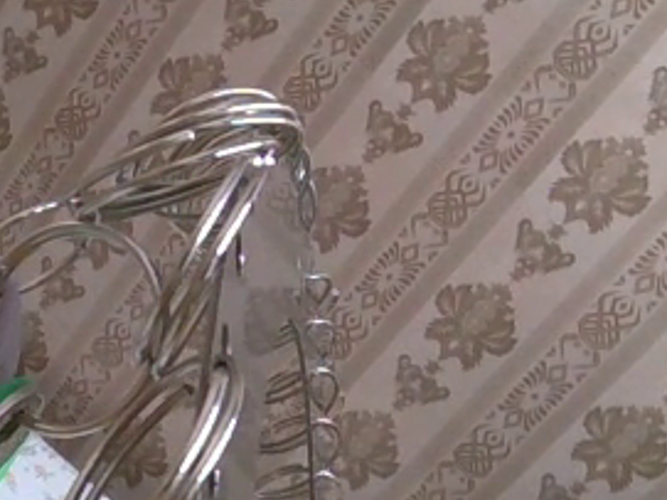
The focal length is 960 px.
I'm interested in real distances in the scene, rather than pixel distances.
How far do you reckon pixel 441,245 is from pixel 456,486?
19.1 cm
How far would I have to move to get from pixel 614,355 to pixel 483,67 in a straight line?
23.2 cm
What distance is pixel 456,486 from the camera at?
77.2 cm
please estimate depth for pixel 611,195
73.5 cm
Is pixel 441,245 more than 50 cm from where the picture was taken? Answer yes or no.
yes
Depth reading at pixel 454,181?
75.0 cm
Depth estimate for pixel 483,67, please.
73.9 cm
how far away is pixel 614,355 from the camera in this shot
74.6 cm
